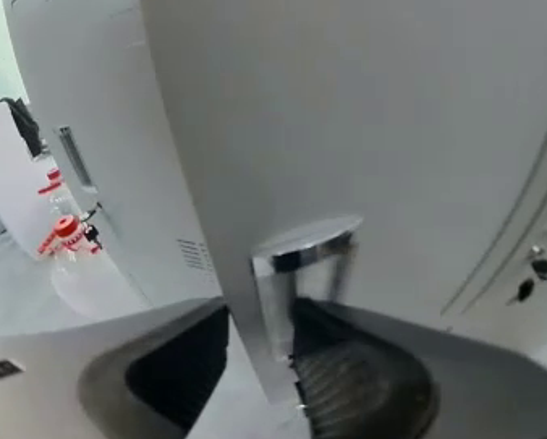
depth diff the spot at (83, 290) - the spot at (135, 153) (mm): 347
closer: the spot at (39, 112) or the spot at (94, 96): spot at (94, 96)
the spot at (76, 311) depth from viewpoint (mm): 558
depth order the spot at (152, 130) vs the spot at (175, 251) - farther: spot at (175, 251)
